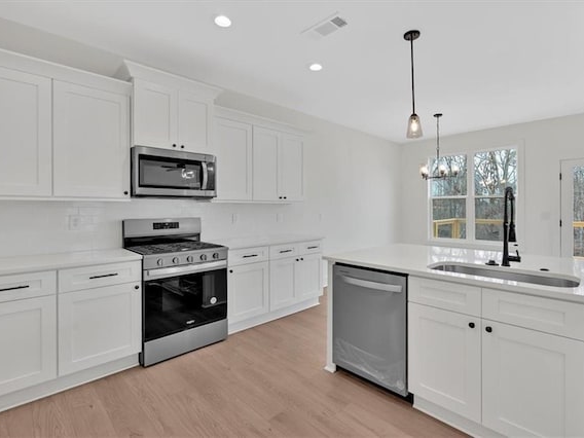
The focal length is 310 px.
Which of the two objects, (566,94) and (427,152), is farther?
(427,152)

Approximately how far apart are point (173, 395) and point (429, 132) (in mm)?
5631

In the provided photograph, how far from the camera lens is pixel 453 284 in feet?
5.71

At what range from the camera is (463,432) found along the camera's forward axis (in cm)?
174

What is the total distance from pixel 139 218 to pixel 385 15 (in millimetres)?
2740

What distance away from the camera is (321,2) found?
2136mm

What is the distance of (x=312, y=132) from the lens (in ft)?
14.3

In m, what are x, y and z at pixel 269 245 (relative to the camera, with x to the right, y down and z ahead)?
(-0.24, 0.29, 3.43)

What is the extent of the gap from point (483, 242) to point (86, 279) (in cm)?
599

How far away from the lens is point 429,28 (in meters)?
2.40

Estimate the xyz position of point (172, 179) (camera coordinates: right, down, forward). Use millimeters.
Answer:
(-1098, -366, 2875)

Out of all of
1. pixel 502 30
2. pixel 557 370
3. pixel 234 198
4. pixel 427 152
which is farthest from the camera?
pixel 427 152

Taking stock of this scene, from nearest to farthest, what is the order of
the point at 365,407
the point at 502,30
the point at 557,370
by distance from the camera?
the point at 557,370 < the point at 365,407 < the point at 502,30

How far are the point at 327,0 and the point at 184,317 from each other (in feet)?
9.04

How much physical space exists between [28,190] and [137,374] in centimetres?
158

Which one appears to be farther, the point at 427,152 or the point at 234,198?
the point at 427,152

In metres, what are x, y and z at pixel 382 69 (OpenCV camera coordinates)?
(0.94, -1.54, 3.13)

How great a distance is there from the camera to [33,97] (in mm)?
2268

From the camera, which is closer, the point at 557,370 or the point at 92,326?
the point at 557,370

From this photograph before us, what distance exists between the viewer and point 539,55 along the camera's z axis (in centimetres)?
278

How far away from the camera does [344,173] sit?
5362 mm

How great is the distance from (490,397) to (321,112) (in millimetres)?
4000

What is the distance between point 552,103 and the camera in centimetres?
404
